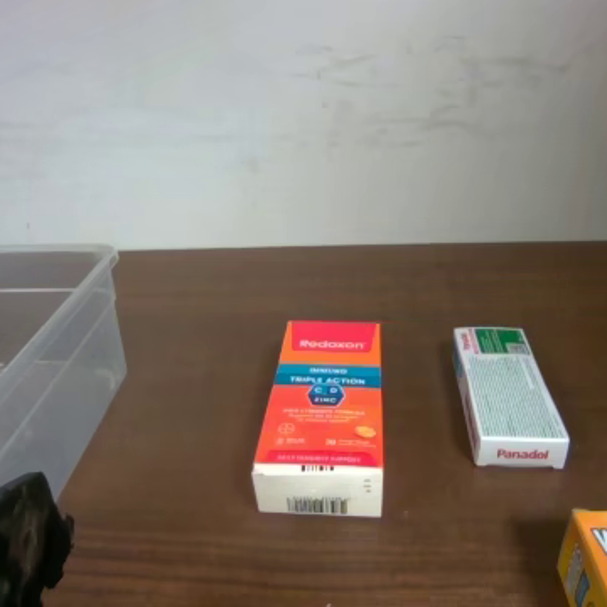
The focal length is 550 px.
Operator: Tell the distance of the fingers tips to the orange box at (316, 474). Answer in millimetres. Number only.
Robot: 195
